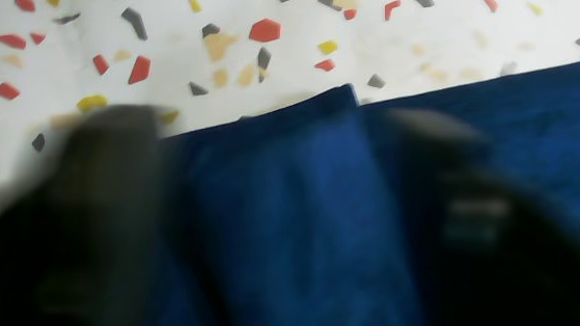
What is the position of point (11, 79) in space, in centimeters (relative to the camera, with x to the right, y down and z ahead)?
(-11.7, -3.5, 23.8)

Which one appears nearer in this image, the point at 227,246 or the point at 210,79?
the point at 227,246

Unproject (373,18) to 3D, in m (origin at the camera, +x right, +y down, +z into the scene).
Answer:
(0.036, -0.063, 0.255)

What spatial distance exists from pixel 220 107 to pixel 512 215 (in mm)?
177

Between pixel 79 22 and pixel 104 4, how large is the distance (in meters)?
0.014

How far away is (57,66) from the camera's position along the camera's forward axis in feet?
0.816

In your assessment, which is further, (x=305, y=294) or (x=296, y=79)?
(x=296, y=79)

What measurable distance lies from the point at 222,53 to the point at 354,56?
0.188 feet

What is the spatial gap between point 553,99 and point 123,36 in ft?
0.603

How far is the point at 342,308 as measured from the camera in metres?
0.195

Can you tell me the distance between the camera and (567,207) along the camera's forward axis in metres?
0.215

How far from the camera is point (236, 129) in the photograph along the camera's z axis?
23.5 cm

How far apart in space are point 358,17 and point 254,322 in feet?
0.461

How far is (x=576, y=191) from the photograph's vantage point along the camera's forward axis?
217mm

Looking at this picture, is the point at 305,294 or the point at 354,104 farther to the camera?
the point at 354,104

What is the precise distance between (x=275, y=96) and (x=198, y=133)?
0.118ft

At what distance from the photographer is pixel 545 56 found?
24.2 cm

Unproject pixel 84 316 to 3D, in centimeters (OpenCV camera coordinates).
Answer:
(-3.1, 2.3, 8.4)

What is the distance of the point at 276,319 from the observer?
192 millimetres

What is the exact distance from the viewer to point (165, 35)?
257 mm

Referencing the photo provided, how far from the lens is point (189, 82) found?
0.247m
